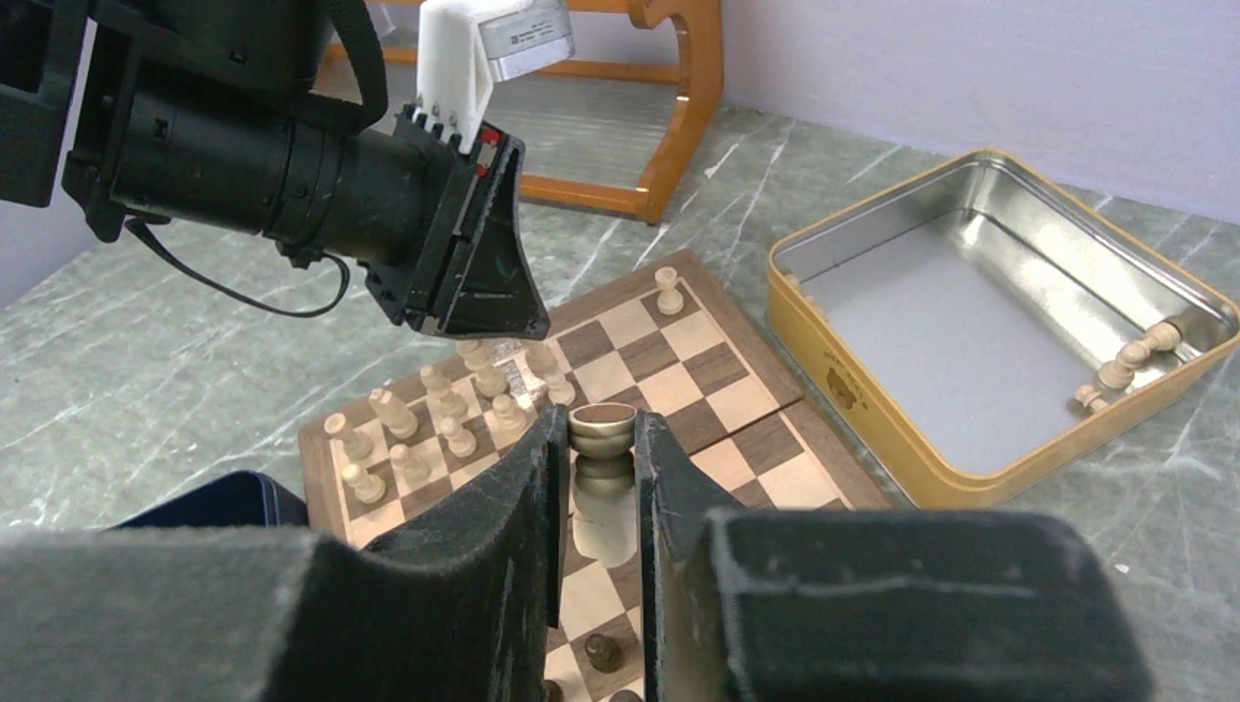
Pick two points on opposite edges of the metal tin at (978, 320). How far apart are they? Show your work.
True span ≈ 19.7 cm
Opposite edges: (835, 403), (1128, 234)
Span in pixels = √((1128 - 835)² + (403 - 234)²) = 338 px
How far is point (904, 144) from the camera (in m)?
0.515
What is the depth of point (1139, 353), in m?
0.355
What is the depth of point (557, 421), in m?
0.140
